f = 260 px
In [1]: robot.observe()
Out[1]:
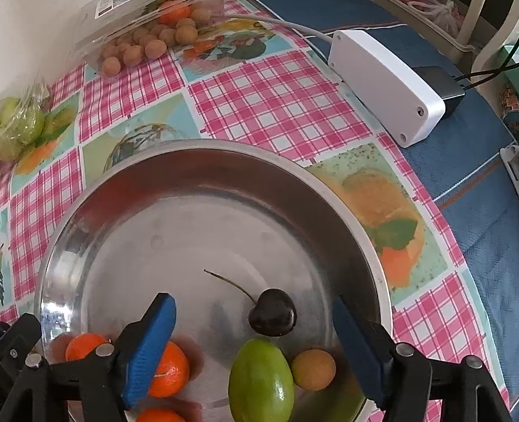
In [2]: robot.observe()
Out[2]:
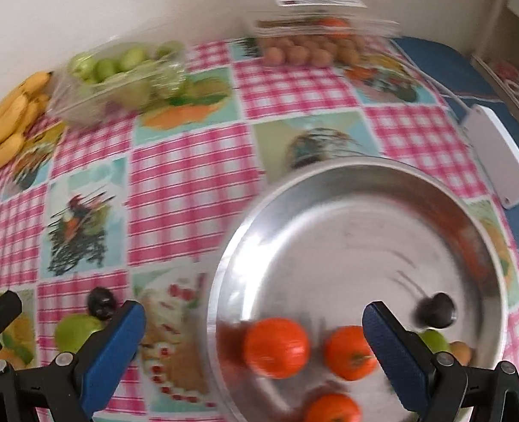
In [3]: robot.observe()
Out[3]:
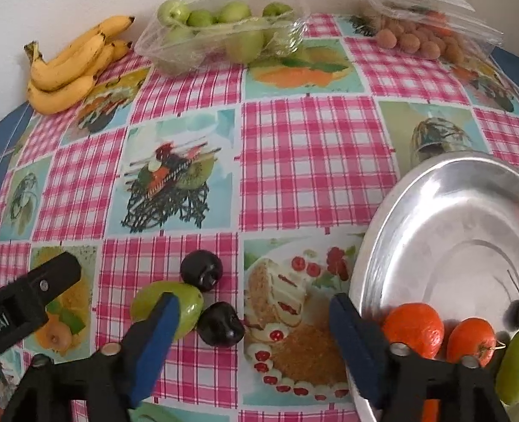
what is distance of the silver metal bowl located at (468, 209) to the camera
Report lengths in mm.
about 159 mm
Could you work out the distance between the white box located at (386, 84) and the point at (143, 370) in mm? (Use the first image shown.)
about 228 mm
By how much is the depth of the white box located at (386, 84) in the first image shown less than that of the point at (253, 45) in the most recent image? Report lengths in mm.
51 mm
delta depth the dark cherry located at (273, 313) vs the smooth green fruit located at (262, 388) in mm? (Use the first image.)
about 25 mm
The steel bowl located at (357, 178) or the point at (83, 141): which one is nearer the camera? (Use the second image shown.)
the steel bowl located at (357, 178)
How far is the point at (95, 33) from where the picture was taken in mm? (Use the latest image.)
about 262 mm
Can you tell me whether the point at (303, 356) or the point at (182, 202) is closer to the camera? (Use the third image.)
the point at (303, 356)
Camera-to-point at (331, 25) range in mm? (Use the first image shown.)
about 259 mm
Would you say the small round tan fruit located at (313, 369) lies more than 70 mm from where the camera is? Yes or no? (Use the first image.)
yes
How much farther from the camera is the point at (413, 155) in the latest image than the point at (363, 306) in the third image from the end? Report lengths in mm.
57 mm
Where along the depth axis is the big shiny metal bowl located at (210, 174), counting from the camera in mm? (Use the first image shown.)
about 171 mm
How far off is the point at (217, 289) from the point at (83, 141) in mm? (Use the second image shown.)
about 253 mm
